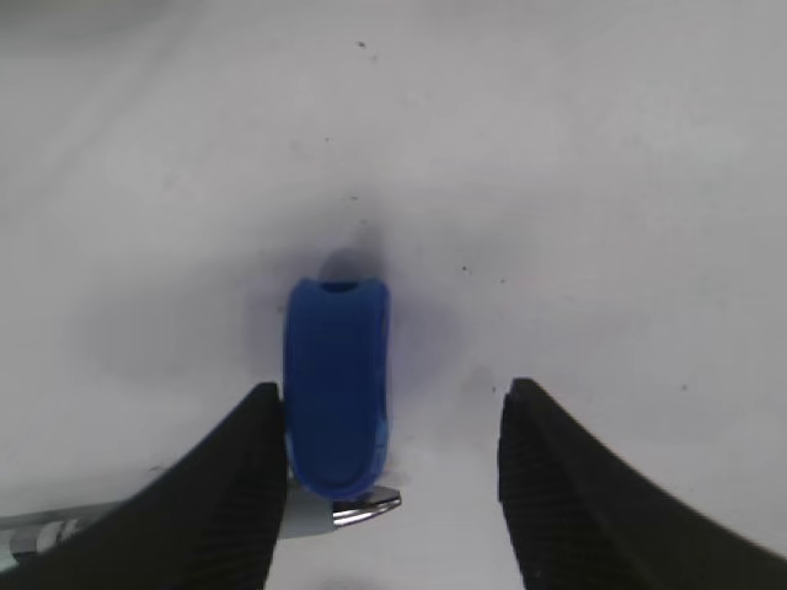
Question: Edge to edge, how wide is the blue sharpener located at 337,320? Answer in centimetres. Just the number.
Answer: 1.9

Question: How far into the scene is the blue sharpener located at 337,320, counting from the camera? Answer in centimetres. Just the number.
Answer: 11.1

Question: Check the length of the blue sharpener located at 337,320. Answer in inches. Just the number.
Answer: 1.6

